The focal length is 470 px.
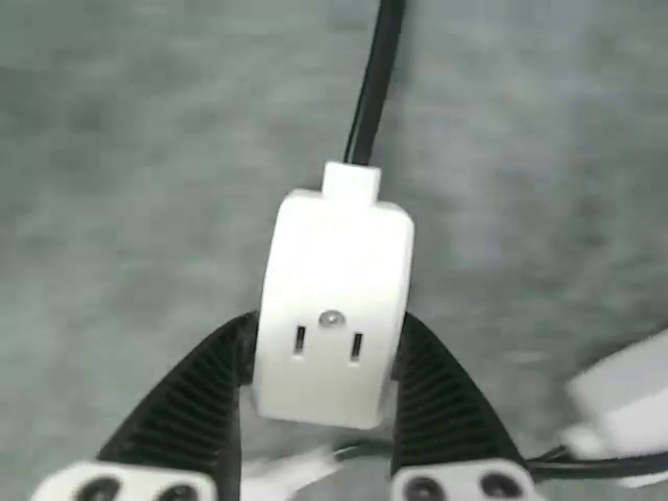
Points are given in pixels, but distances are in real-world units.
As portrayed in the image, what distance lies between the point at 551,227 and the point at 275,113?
0.245ft

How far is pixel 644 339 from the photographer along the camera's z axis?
0.446 ft

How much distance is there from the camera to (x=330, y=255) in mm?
103

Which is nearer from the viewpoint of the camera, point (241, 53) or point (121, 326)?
point (241, 53)

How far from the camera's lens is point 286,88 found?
4.16 inches

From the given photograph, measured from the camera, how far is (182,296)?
0.124 metres

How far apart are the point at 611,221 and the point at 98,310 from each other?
135 mm

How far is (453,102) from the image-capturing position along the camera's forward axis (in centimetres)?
10.9

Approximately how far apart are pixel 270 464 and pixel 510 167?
11.1 centimetres

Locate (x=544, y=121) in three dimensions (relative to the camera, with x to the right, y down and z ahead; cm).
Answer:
(4.7, -3.1, 11.1)

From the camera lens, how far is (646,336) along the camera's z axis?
0.444 ft

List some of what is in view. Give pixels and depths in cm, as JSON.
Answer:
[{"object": "white outlet socket", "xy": [334, 303], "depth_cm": 10.4}]

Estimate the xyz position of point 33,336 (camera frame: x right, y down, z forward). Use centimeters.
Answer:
(-8.4, 2.3, 12.7)

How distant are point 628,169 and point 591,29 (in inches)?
1.38

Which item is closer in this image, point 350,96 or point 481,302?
point 350,96

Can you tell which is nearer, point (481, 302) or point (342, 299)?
point (342, 299)

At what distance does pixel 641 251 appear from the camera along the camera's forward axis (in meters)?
0.125

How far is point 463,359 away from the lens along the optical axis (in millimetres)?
135
